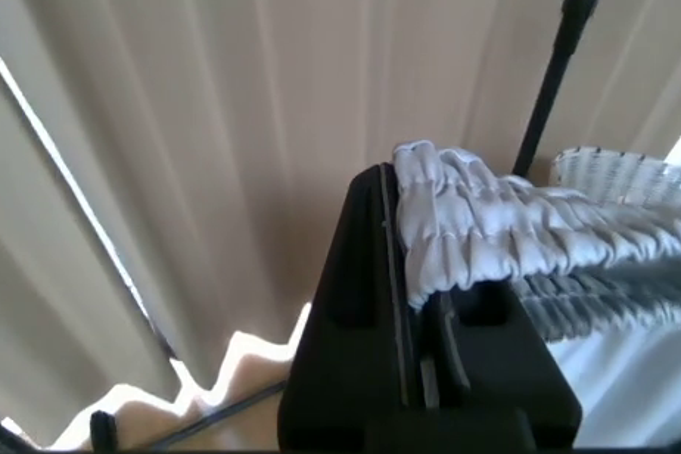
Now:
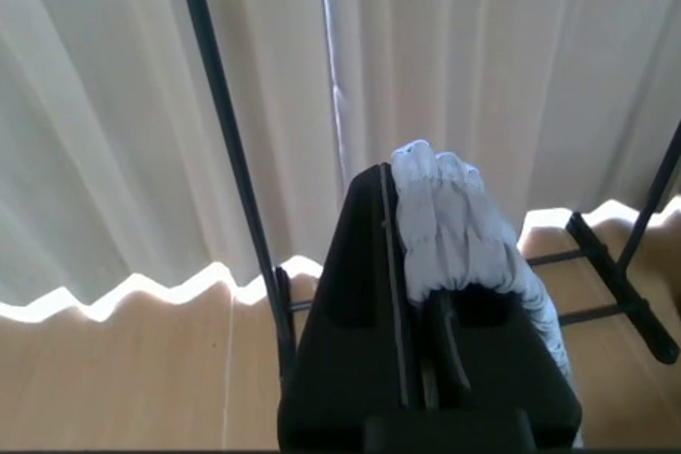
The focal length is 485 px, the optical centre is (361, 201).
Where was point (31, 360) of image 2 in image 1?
out of view
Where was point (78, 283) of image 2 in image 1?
out of view
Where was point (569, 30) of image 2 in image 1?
[378, 124]
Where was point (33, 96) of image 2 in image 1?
out of view
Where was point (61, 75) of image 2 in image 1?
out of view
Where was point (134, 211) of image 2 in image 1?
out of view
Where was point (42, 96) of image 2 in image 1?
out of view
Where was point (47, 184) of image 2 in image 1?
out of view
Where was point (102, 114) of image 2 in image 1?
out of view
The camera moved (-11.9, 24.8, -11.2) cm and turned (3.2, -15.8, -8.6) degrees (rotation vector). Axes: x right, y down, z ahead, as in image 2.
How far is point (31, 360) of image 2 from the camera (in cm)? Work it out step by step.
Match in image 1: out of view, so can't triangulate
Depth by eye ~ 106.3 cm
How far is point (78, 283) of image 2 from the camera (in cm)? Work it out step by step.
Match in image 1: out of view, so can't triangulate
Depth by eye ~ 109.1 cm
